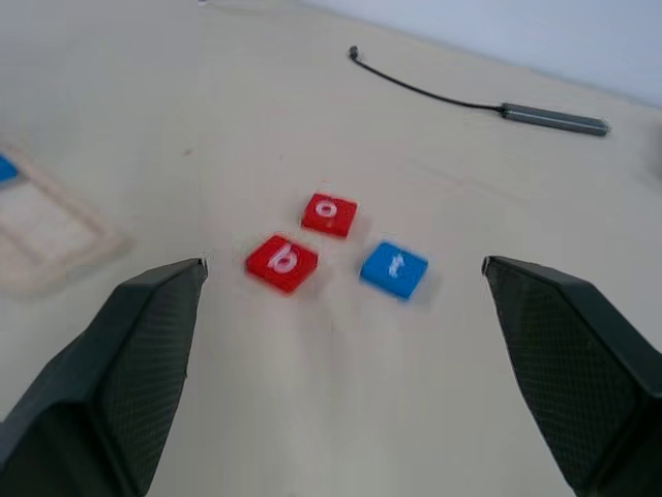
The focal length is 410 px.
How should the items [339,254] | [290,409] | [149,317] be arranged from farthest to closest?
[339,254] → [290,409] → [149,317]

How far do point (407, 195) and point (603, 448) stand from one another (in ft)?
0.855

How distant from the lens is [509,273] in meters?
0.092

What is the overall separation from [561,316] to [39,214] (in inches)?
11.41

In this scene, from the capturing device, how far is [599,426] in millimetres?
63

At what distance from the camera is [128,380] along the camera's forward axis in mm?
63

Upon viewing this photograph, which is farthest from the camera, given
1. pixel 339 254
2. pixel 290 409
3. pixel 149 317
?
pixel 339 254

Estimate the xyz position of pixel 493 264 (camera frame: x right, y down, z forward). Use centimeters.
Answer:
(4.1, 0.4, 10.0)

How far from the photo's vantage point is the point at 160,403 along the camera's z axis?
0.245ft

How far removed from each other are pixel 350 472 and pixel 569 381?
12.4 cm

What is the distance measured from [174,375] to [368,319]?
0.155m

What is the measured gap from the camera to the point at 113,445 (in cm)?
5.9

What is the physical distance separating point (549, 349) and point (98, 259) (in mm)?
233

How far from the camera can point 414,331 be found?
0.727ft

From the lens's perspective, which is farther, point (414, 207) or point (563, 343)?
point (414, 207)

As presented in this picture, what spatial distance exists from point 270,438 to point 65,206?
7.94 inches

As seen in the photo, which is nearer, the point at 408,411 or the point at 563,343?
the point at 563,343

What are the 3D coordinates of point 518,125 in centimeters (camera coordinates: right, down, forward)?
(20.2, -12.8, 42.5)

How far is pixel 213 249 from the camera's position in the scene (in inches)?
9.69

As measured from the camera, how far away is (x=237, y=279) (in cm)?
23.5

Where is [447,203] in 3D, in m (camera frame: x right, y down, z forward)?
(0.093, -0.034, 0.310)

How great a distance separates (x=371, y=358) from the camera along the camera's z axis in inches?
8.21

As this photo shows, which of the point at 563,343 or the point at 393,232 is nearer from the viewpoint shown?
the point at 563,343
